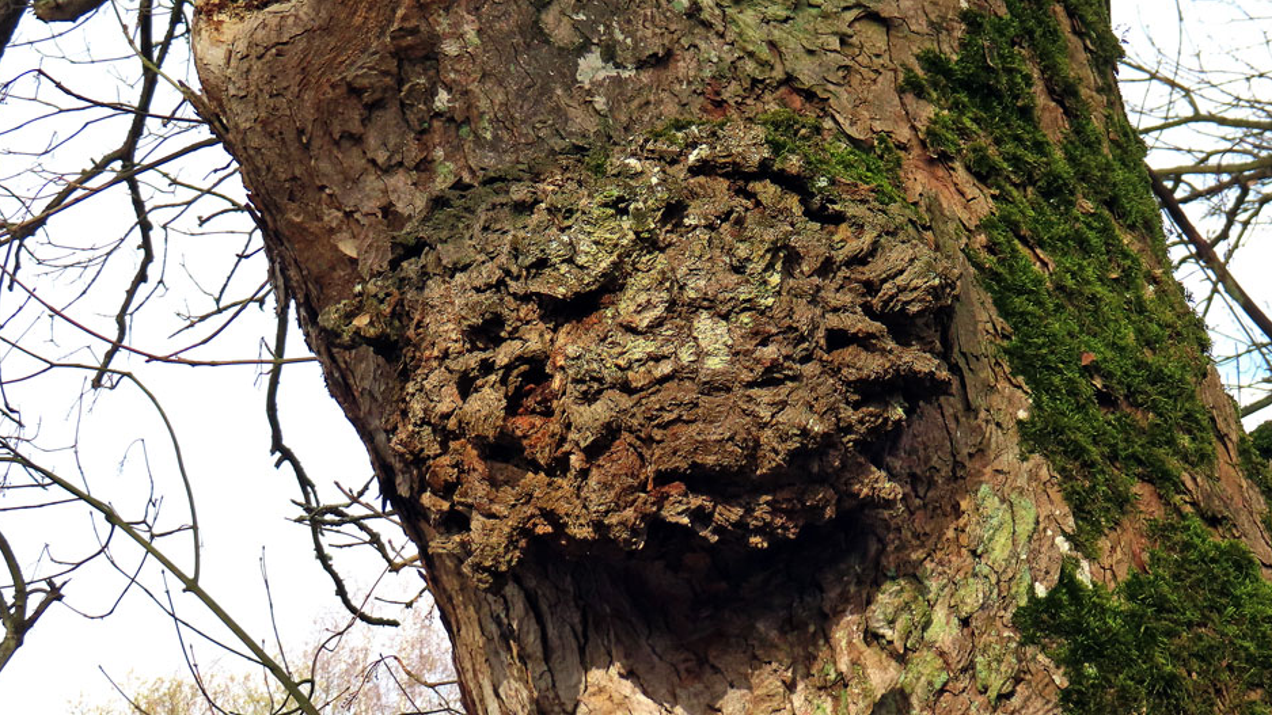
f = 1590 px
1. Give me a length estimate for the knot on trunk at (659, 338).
430 millimeters
